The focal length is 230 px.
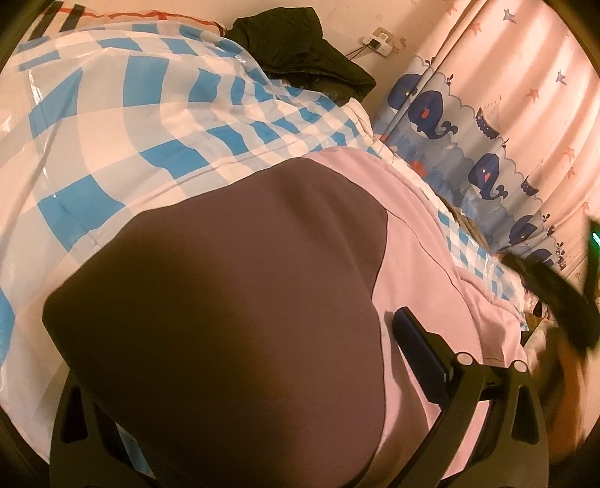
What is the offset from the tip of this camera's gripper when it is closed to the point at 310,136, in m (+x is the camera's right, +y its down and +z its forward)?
(0.027, -0.277, 0.348)

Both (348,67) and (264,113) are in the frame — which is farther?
(348,67)

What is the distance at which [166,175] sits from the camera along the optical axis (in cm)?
17.0

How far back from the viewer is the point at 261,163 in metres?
0.307

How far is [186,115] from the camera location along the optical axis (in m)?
0.237

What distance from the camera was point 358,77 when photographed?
65.6cm

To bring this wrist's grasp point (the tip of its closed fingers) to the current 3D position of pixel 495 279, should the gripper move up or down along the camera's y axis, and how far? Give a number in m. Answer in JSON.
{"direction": "down", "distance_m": 0.097}

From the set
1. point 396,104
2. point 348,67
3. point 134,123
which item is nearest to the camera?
point 134,123

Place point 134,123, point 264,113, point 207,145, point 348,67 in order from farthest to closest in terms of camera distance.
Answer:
point 348,67
point 264,113
point 207,145
point 134,123

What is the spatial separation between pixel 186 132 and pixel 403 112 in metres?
0.912

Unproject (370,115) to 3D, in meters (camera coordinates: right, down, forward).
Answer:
(0.323, -0.583, 0.887)

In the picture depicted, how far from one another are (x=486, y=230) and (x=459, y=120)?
23.37 inches

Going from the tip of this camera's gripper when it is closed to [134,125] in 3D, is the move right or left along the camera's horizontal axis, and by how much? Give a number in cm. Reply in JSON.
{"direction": "left", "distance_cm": 16.4}

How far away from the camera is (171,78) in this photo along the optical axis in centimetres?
18.6

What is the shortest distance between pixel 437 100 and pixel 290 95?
68.9 cm

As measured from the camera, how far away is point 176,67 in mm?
181

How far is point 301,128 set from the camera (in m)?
0.478

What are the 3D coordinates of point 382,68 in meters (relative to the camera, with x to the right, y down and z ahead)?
(0.406, -0.854, 0.820)

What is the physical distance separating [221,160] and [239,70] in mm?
246

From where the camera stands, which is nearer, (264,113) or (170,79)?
(170,79)

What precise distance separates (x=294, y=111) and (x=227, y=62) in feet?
0.772

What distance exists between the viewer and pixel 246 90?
36.7 cm

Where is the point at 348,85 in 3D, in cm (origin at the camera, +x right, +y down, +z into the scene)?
(17.4, -55.3, 65.2)

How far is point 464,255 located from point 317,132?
0.602 m

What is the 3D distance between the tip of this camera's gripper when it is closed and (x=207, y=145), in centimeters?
21.1

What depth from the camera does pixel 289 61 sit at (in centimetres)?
52.9

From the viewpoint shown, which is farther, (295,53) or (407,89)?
(407,89)
